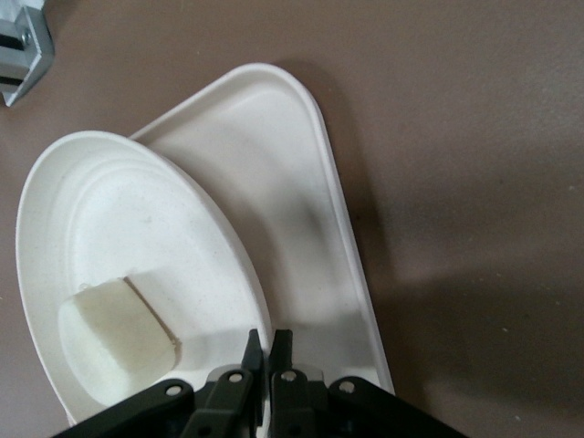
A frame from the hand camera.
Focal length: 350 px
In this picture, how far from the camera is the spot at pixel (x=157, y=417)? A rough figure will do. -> Approximately 10 centimetres.
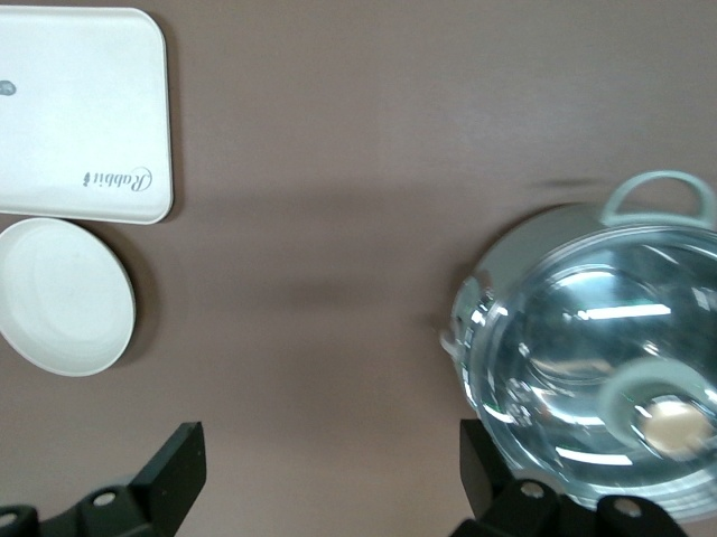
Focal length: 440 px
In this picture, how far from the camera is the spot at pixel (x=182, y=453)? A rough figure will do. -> Approximately 13 centimetres.
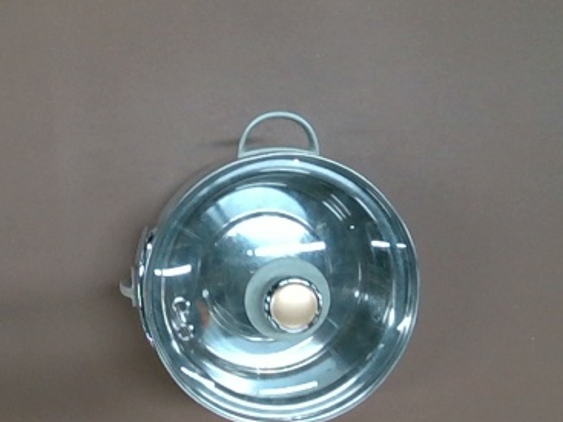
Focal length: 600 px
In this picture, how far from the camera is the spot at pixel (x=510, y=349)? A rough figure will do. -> Approximately 68 centimetres.
